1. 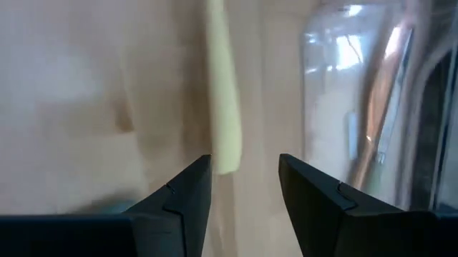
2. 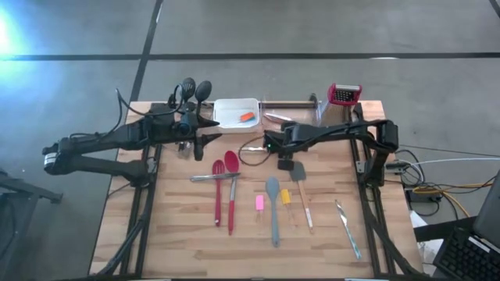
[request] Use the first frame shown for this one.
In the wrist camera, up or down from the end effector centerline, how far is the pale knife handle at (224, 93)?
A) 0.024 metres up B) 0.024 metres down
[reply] A) 0.024 metres up
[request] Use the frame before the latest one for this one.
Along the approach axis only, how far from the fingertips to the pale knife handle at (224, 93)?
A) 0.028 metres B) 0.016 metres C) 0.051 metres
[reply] C) 0.051 metres
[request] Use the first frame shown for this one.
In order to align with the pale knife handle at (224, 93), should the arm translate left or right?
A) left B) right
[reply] A) left
